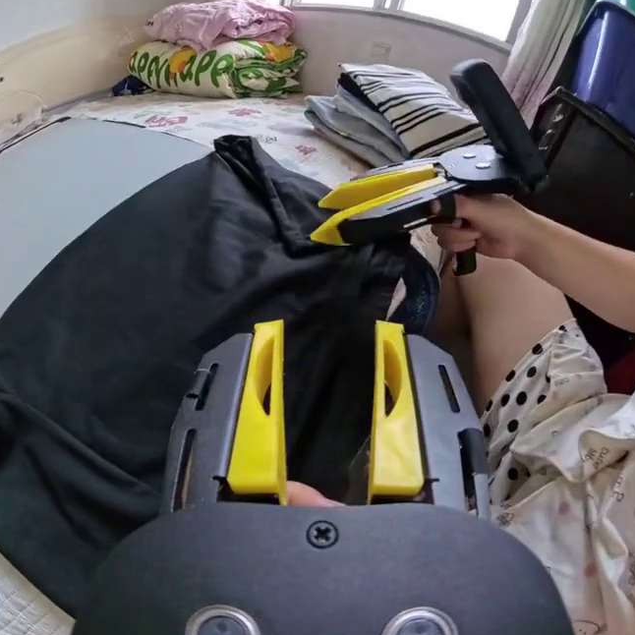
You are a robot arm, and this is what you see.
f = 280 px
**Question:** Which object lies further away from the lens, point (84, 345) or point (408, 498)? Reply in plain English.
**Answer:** Point (84, 345) is the farther one.

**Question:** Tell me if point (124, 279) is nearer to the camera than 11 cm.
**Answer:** No.

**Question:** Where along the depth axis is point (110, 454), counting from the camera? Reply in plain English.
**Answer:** About 16.1 cm.

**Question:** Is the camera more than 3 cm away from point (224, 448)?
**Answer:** Yes.

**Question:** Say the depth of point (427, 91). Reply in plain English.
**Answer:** About 55.0 cm from the camera.

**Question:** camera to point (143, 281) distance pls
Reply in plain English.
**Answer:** Its depth is about 26.4 cm.

